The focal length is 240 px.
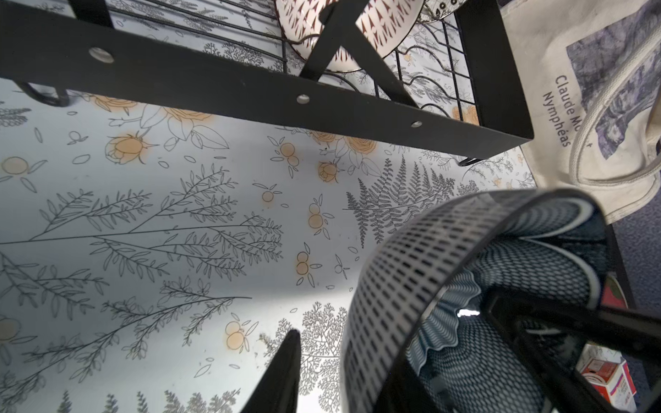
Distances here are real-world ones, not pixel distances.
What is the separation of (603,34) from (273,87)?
428 millimetres

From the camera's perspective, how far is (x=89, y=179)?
141 millimetres

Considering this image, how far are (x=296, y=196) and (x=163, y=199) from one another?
8.9 centimetres

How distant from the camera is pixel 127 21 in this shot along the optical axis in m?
0.166

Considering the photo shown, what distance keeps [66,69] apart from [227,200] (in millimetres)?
96

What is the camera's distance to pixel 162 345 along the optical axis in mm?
141

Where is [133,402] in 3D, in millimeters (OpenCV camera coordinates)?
(-105, 98, 131)

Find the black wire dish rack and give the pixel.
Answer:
(249,91)

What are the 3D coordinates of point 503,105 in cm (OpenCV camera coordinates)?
(19.8, -10.9, 26.9)

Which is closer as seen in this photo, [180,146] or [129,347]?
[129,347]

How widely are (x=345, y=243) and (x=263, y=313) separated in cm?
8.1

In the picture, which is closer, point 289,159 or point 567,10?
point 289,159

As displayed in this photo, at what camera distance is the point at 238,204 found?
17.4cm

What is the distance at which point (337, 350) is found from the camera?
18.5 centimetres

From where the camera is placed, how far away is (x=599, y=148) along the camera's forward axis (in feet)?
1.073

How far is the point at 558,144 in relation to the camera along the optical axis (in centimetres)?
34.5

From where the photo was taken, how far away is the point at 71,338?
126mm

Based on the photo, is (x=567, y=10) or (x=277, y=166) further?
(x=567, y=10)
